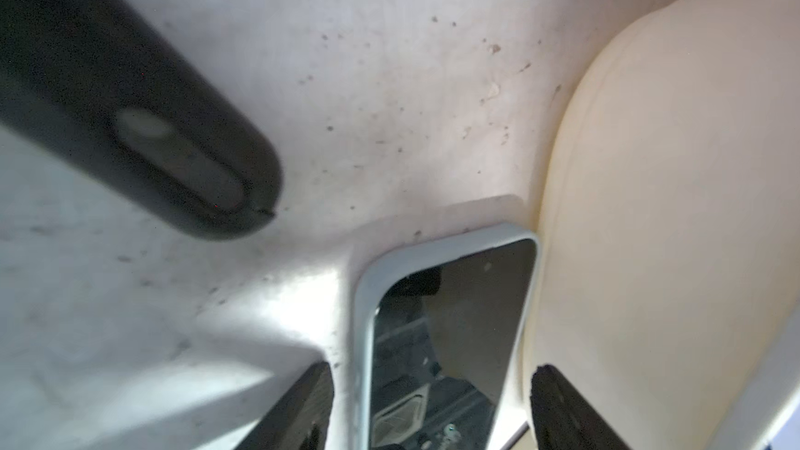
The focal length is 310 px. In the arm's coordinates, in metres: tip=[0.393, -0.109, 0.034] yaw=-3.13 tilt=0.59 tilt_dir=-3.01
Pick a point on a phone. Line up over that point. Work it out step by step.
Phone: at (445, 340)
Going straight down, the gripper lands at: (415, 353)
Offset right in the picture ≈ 0.012 m
Offset up in the picture ≈ -0.001 m
Picture right, in the arm's axes = (cos(yaw), sin(yaw)) = (cos(-3.13), sin(-3.13)) = (-1.000, -0.012)
Picture up, in the arm's axes = (-sin(yaw), cos(yaw)) = (0.012, -1.000)
Move = offset right * picture right + offset up * picture up = 0.012 * (-1.000, -0.012) + (-0.001) * (0.012, -1.000) = (-0.012, 0.001) m
Goal = tip + move = (0.393, -0.109) + (-0.012, 0.001) = (0.381, -0.108) m
Distance to move = sqrt((-0.012)^2 + 0.001^2) = 0.012 m
Already lined up (within 0.02 m)? 0.012 < 0.02, so yes
